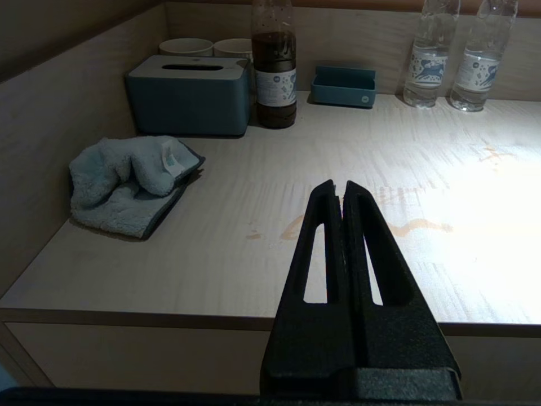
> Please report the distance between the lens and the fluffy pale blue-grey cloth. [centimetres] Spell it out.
forty centimetres
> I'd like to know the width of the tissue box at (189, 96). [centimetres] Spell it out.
sixteen centimetres
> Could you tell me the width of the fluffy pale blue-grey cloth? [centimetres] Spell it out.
eleven centimetres
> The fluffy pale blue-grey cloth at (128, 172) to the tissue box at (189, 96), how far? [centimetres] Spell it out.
sixteen centimetres
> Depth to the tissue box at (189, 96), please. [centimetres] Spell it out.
fifty centimetres
